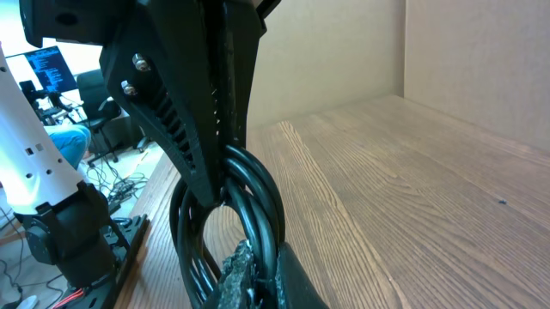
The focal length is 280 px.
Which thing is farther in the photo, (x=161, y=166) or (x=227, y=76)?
(x=161, y=166)

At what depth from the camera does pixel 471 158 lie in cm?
52.2

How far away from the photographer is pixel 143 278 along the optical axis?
1.374 ft

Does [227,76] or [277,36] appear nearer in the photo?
[227,76]

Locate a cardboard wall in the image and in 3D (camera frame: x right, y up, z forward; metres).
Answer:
(344, 51), at (0.225, 0.319, 0.879)

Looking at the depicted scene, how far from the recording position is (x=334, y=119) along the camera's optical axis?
853mm

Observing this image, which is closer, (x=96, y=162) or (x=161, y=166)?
(x=161, y=166)

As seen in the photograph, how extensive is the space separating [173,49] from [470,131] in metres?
0.702

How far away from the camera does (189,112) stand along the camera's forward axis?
0.101 m

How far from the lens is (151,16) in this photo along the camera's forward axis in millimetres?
90

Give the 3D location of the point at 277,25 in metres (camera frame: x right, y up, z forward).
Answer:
(0.013, 0.377, 0.820)

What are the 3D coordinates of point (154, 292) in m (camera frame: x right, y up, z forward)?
(-0.167, -0.196, 0.391)

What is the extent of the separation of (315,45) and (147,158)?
2722 millimetres

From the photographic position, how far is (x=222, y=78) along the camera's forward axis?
0.110m

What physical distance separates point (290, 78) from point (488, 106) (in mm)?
520

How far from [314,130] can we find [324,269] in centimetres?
49.3

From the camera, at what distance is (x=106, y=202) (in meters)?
0.386

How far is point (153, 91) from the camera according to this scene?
0.392 feet
